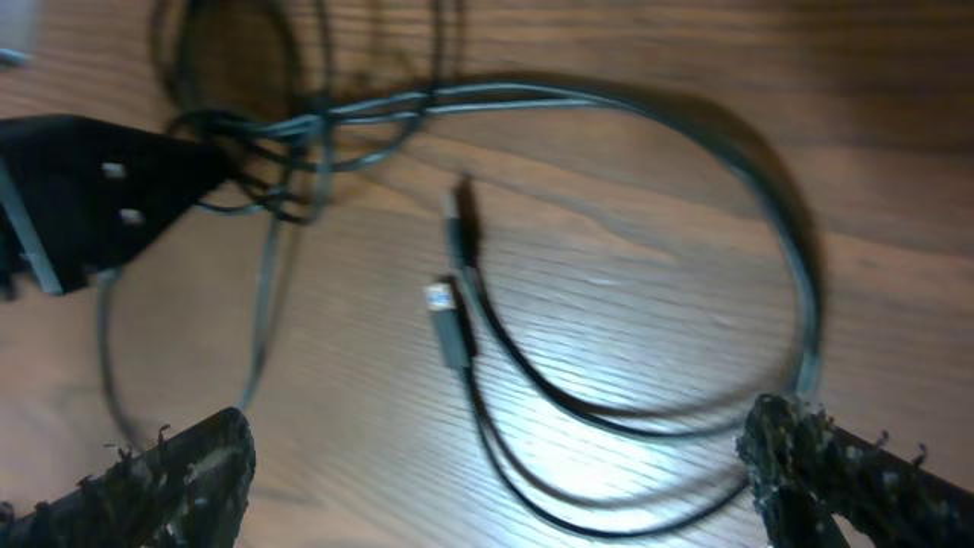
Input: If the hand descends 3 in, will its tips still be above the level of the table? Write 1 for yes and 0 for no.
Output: 1
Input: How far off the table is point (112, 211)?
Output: It's 3.0 in up.
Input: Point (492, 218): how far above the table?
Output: It's 0.0 in up.
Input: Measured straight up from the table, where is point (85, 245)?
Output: Its height is 3.5 in.
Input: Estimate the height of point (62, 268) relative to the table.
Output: It's 4.0 in up.
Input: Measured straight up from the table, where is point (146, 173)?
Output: It's 2.3 in up.
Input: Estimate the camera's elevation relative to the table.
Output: The camera is at 7.7 in.
